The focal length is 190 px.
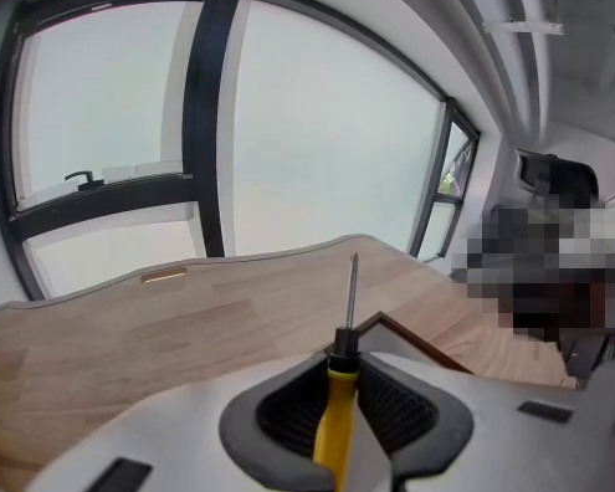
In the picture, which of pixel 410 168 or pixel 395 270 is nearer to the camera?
pixel 395 270

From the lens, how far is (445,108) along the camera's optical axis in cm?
115.5

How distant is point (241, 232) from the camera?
907mm

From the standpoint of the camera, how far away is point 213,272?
16.97 inches

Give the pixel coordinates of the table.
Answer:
(129,328)

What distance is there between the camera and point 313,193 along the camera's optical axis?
1004 millimetres

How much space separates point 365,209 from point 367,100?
2.240ft

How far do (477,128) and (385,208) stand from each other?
167.1cm

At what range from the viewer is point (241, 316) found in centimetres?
31.0

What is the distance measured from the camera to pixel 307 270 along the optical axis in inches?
18.10

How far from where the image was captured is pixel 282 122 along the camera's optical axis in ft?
2.567

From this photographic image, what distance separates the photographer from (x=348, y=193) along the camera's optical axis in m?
1.109

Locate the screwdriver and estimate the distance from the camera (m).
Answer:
[338,413], 0.083 m

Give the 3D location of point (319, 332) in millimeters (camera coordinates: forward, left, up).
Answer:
(282, -17, -139)

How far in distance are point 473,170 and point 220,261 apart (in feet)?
8.657

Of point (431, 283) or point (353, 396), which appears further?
point (431, 283)

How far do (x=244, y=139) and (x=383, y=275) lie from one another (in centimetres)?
76.3

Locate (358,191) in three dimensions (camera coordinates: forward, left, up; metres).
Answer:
(1.141, -0.315, 0.348)

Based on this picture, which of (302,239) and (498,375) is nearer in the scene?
(498,375)
